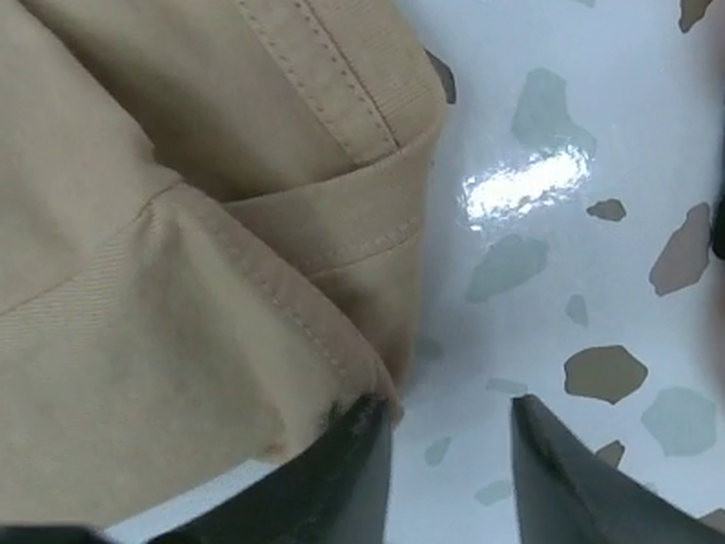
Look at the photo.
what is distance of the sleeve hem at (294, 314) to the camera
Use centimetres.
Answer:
14.4
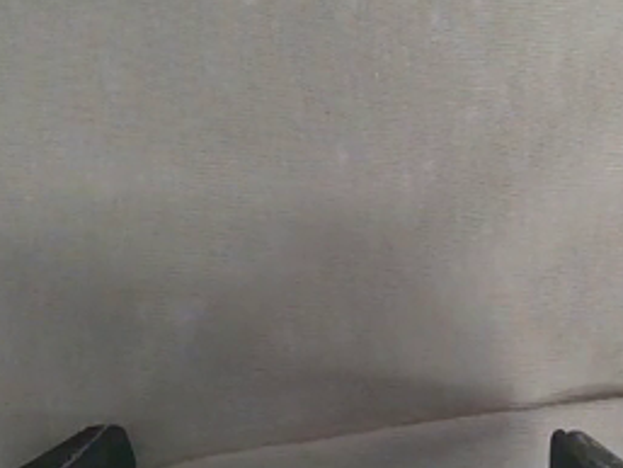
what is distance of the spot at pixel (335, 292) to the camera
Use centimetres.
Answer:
15.0
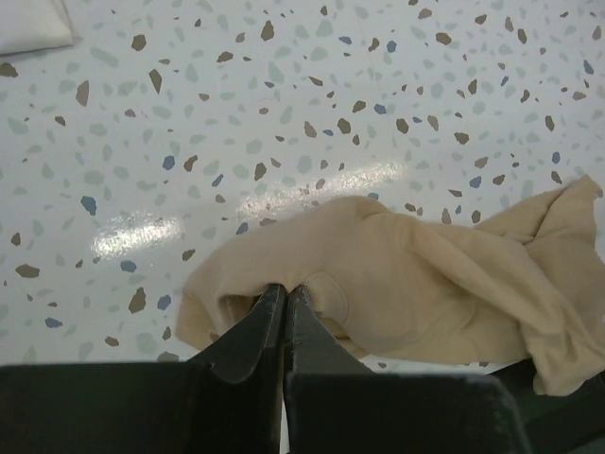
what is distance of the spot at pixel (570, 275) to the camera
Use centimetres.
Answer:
42.3
